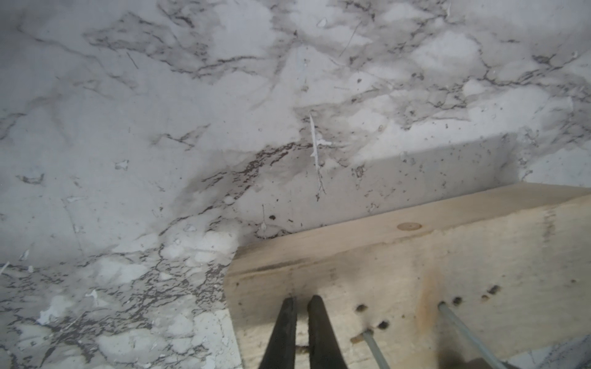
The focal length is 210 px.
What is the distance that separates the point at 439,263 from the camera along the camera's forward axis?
3.67 inches

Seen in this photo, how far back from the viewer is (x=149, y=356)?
4.81 inches

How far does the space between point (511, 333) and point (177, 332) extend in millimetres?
182

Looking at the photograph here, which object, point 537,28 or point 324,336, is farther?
point 537,28

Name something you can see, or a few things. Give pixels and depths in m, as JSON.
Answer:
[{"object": "block", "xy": [416, 256], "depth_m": 0.090}]

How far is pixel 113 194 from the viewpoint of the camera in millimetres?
105

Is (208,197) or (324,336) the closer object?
(324,336)

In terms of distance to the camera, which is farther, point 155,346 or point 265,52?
point 155,346

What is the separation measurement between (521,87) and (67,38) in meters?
0.229

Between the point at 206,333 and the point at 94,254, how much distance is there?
0.073 meters

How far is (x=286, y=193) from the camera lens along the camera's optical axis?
11.4 cm

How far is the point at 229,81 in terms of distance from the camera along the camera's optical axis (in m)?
0.102

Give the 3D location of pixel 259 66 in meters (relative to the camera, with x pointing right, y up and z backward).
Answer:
(-0.019, 0.056, -0.102)

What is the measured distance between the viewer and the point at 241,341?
8.5 cm

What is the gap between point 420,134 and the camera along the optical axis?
11.5 centimetres

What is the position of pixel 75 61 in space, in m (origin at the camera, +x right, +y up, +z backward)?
(-0.101, 0.054, -0.094)

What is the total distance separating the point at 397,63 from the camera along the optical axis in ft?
0.353

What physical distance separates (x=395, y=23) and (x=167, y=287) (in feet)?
0.585
